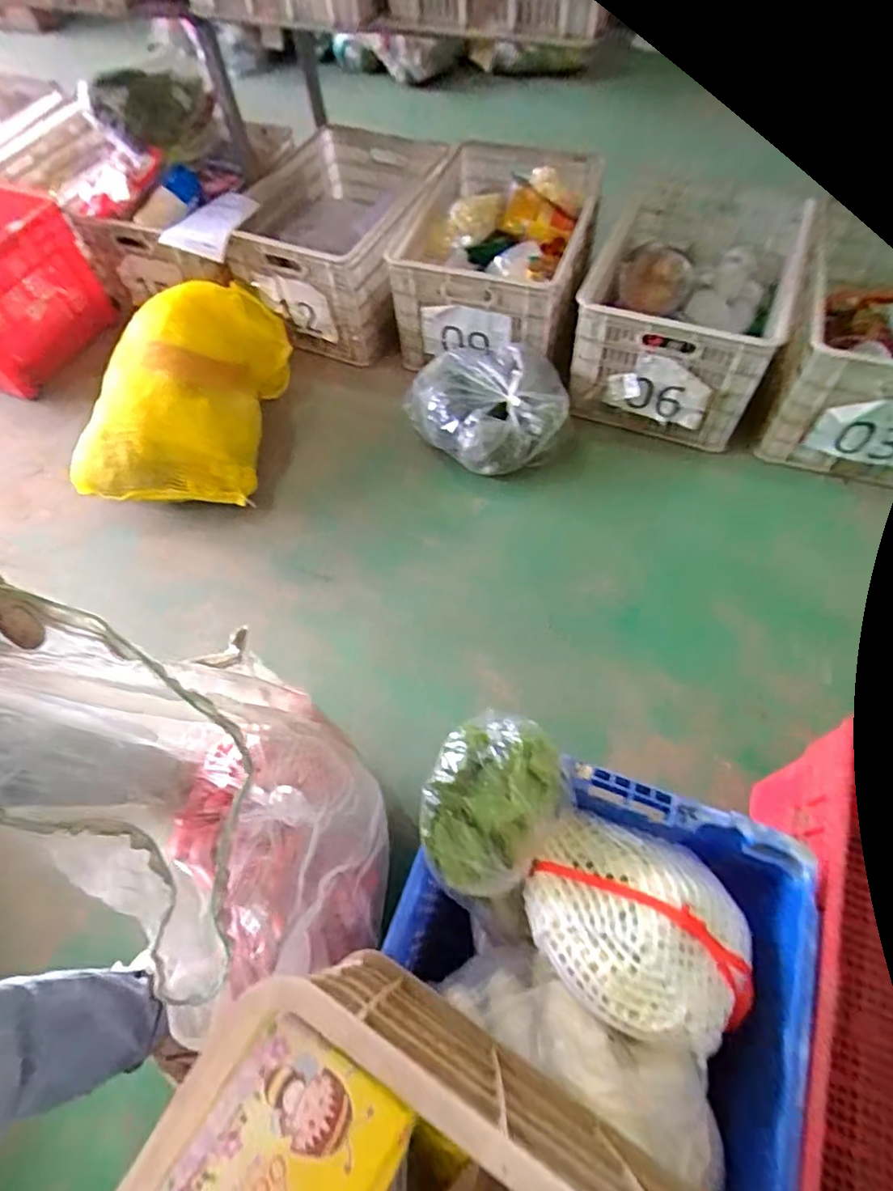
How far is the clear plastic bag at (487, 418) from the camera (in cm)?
125.3
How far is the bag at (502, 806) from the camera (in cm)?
61.4
